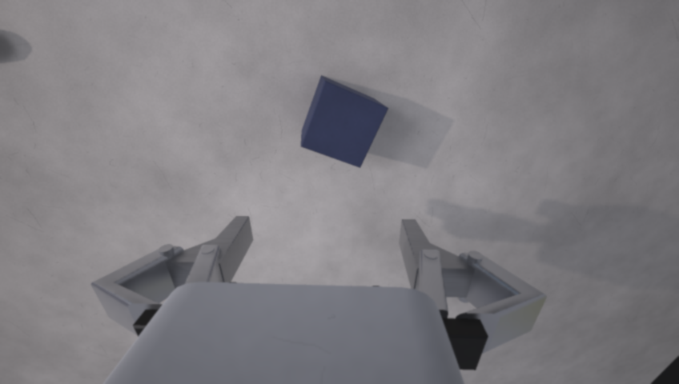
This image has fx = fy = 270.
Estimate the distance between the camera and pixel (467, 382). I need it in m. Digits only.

0.368

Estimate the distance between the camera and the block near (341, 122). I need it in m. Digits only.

0.151

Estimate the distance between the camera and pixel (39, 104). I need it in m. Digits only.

0.164

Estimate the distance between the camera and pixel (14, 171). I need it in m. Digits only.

0.180

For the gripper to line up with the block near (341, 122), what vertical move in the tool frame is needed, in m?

0.038 up

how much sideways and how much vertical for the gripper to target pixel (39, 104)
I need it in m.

0.177 to the left; 0.045 up

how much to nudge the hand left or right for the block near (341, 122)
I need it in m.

0.006 to the right

